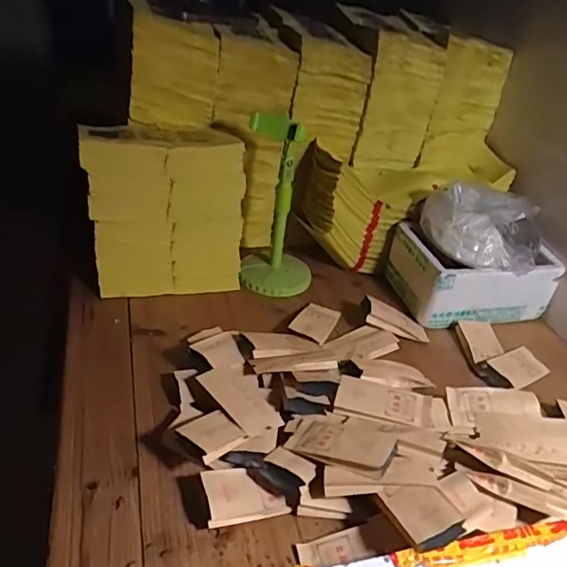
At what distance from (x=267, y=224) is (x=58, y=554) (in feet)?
2.20

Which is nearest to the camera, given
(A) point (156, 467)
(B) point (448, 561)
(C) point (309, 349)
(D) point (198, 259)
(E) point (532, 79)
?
(B) point (448, 561)

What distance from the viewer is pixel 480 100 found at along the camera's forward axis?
3.294 feet

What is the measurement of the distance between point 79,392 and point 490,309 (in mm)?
629

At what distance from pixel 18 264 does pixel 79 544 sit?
3.425ft

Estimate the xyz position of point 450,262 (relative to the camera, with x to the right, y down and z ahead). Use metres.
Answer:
(0.261, -0.033, 0.847)

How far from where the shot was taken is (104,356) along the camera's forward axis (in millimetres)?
705

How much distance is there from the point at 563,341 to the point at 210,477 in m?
0.64

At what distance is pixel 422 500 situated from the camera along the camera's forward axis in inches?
20.25

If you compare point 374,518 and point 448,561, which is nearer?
point 448,561

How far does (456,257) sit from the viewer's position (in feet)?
2.77

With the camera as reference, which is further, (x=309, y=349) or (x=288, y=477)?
(x=309, y=349)

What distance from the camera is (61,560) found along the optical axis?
49.2 centimetres

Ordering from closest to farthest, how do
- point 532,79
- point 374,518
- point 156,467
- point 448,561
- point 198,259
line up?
1. point 448,561
2. point 374,518
3. point 156,467
4. point 198,259
5. point 532,79

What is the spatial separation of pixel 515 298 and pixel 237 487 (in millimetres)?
557

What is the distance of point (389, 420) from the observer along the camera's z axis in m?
0.62

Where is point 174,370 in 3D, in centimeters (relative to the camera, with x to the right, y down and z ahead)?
(-14.3, 11.5, 71.0)

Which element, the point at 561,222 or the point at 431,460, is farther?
the point at 561,222

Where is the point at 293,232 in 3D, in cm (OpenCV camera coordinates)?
(2.0, -10.3, 109.3)

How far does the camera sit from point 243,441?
0.58 metres

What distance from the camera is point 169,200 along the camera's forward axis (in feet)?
2.55

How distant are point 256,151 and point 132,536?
0.64 meters

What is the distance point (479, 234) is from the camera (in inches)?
32.60
